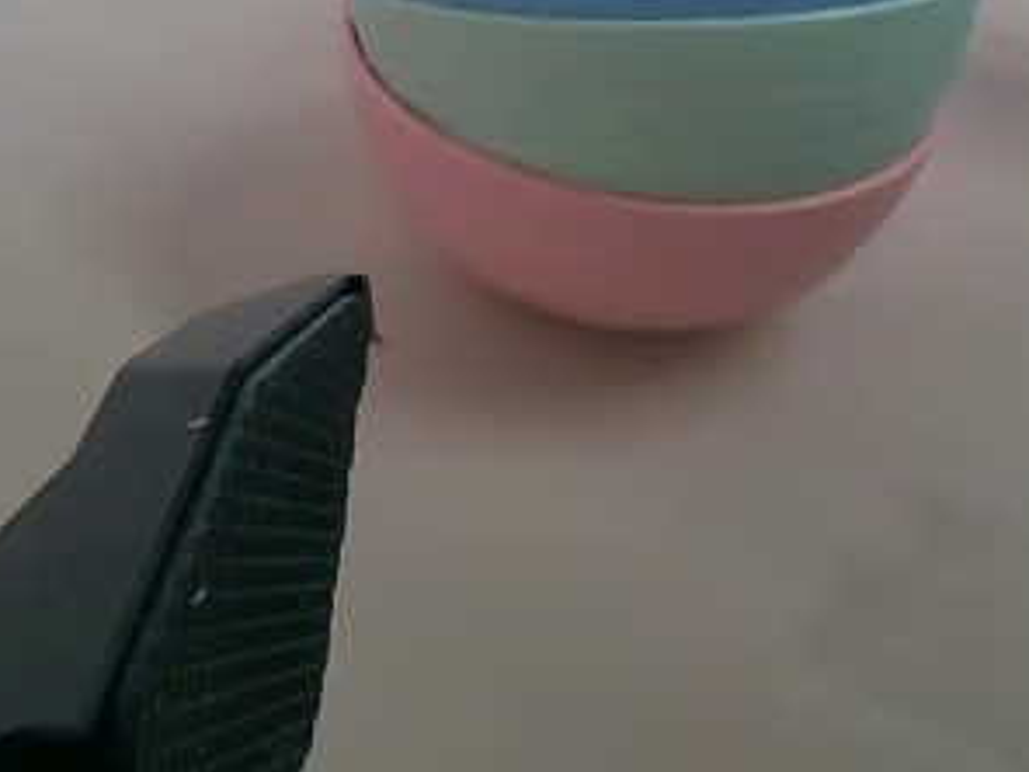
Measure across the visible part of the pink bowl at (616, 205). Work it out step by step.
Physical size ≈ 9.6 cm
Edges: (381, 160), (852, 250)
Size in the image = √((852 − 381)² + (250 − 160)²) = 480 px
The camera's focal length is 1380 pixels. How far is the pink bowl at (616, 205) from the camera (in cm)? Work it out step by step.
Depth = focal length × physical size ÷ size in the image = 1380 × 9.6 ÷ 480 = 27.6 cm
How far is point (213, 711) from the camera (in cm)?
6.7
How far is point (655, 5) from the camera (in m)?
0.23
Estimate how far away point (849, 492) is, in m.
0.27
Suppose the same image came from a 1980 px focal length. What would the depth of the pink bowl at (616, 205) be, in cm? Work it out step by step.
Depth = focal length × physical size ÷ size in the image = 1980 × 9.6 ÷ 480 = 39.6 cm
